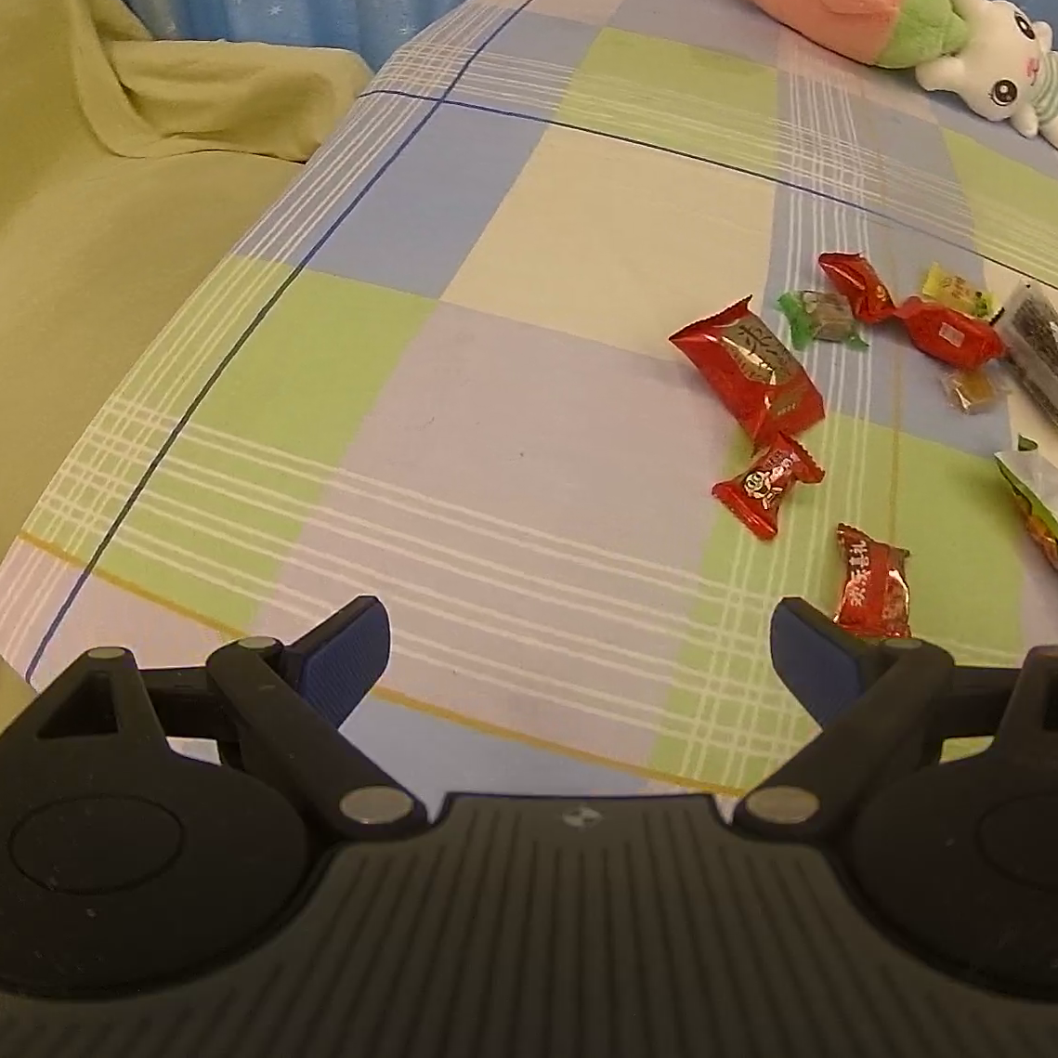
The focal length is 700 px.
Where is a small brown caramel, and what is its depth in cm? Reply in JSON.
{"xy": [975, 392], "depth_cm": 31.4}
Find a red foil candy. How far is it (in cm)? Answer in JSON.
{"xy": [873, 590], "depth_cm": 24.3}
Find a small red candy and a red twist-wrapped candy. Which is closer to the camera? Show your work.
Small red candy: at (768, 485), depth: about 26.5 cm
Red twist-wrapped candy: at (910, 316), depth: about 32.6 cm
Depths: 26.5 < 32.6
Answer: small red candy
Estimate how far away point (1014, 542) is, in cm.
27.7
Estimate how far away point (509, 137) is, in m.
0.402
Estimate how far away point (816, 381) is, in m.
0.317
